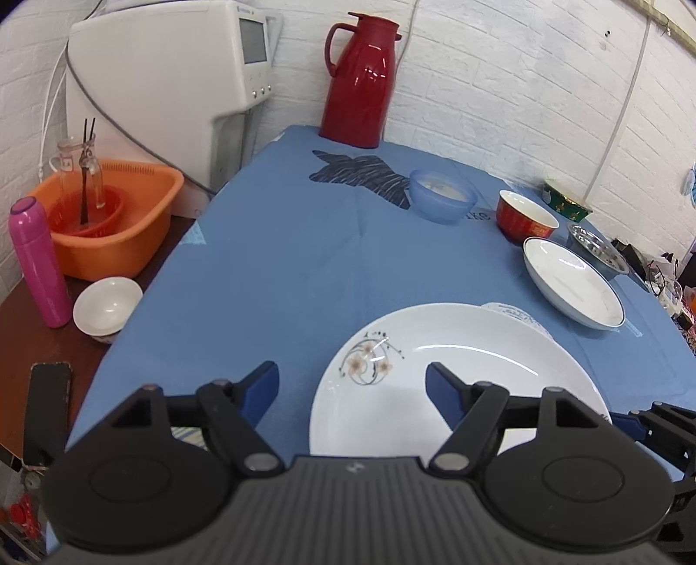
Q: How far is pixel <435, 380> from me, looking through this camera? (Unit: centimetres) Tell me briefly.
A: 13.2cm from the camera.
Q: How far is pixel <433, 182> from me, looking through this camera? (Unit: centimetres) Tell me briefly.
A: 48.3cm from the camera.
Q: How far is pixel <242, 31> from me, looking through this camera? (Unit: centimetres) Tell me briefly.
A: 41.5cm from the camera.
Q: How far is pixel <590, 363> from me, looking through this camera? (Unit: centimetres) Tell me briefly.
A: 28.4cm from the camera.
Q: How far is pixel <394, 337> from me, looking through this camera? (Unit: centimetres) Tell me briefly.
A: 18.4cm from the camera.
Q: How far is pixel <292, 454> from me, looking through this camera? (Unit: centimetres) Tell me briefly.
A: 16.2cm from the camera.
